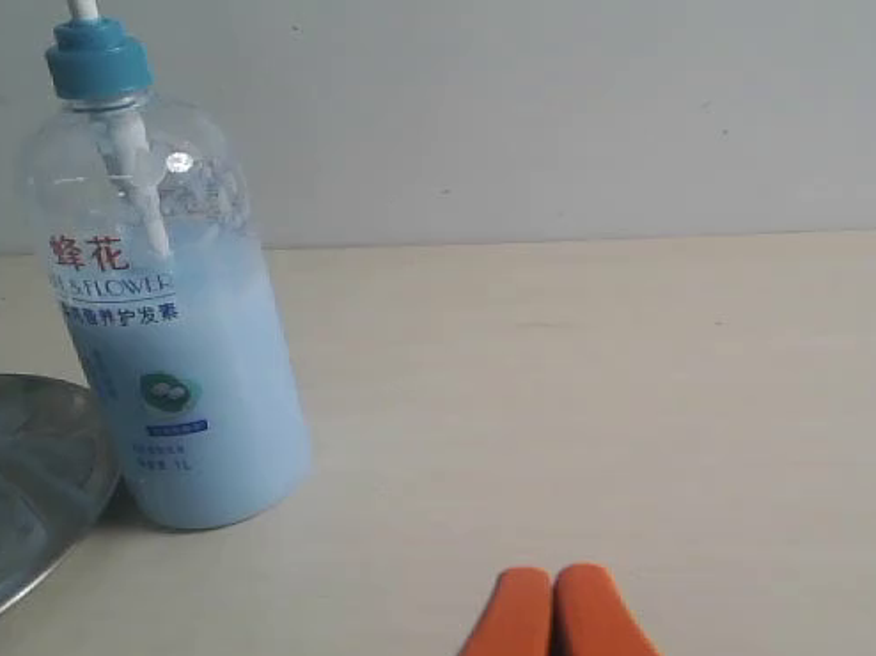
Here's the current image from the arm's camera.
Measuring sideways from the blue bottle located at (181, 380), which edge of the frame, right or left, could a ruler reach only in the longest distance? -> Right
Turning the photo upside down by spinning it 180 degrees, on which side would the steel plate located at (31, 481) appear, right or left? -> Right
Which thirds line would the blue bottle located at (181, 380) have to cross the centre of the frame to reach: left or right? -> Right
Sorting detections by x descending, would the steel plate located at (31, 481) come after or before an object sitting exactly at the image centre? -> After
